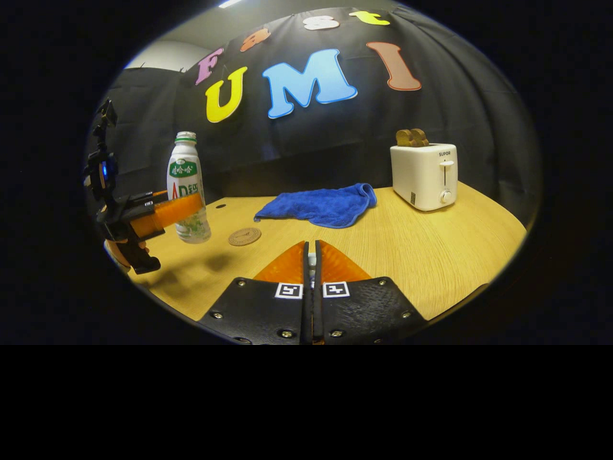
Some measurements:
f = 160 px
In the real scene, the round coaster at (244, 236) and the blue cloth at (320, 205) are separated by 22.4 cm, point to point.
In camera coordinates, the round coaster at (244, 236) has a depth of 34.0 cm.
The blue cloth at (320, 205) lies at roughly 41.0 cm from the camera.
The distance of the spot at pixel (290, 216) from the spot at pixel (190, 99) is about 100.5 cm.
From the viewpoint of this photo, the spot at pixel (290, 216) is 42.7 cm away.
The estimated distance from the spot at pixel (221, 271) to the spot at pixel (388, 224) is 34.4 cm.
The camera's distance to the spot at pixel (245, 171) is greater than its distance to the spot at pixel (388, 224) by 40.7 cm.
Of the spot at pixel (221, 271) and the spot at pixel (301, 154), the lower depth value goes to the spot at pixel (221, 271).
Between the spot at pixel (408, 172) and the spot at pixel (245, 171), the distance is 65.1 cm.
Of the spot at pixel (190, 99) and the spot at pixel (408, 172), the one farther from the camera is the spot at pixel (190, 99).
